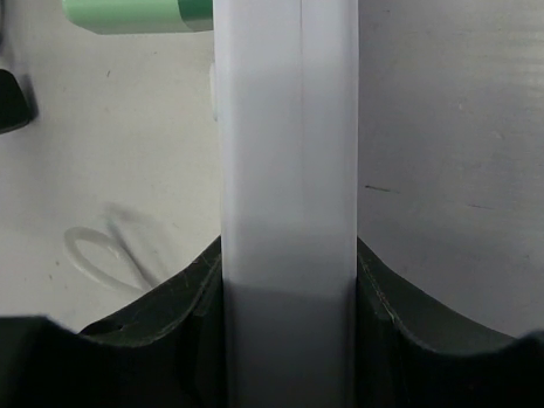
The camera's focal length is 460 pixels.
Question: What is the depth separation between the spot at pixel (289, 104) and the spot at pixel (535, 315), the farther of the two? A rough figure will do. Write numbers in words.
Answer: Four centimetres.

Question: What is the depth separation between the spot at pixel (284, 205) and the spot at pixel (508, 101), the farther of the two? A rough figure will do. Write numbers in words.
Answer: Three centimetres.

Question: What's the range from the camera to the spot at pixel (466, 275)? A rough figure will do. Write numbers in words.
Answer: Fifteen centimetres.

Question: How far is the spot at pixel (495, 7) from me, looking through this camera? A rough figure will do. Write numbers in words.
Answer: Thirteen centimetres.

Question: Looking at this photo, what's the depth of the spot at pixel (447, 222)? A rough figure will do. Write numbers in words.
Answer: Fifteen centimetres.

